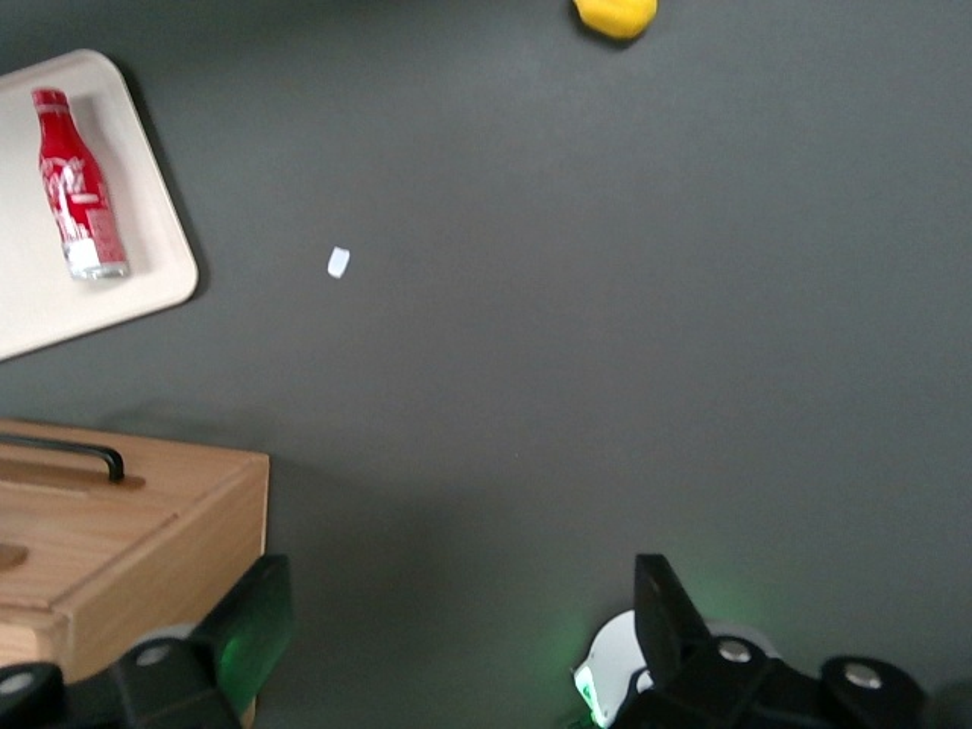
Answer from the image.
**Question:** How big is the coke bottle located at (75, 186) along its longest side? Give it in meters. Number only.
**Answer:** 0.189

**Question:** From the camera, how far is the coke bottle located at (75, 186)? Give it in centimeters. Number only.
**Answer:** 58.6

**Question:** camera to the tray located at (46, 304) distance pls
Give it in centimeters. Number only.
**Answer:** 65.3

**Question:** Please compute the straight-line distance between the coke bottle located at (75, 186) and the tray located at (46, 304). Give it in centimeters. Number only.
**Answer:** 15.4

